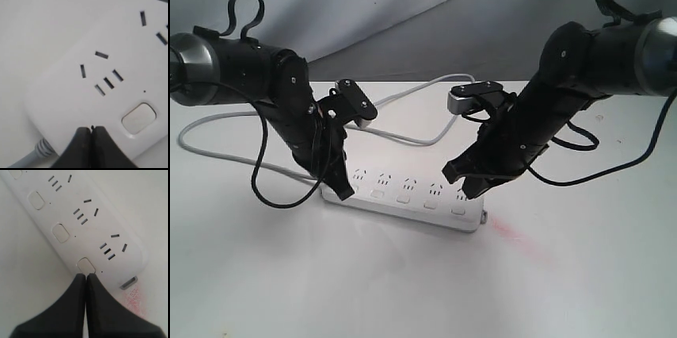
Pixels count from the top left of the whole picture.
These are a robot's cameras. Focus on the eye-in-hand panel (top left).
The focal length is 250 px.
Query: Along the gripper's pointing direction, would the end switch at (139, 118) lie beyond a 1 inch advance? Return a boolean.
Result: false
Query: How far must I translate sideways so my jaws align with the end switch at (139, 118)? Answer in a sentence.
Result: In the left-right direction, the end switch at (139, 118) is displaced from the claw by 1.0 inches to the right.
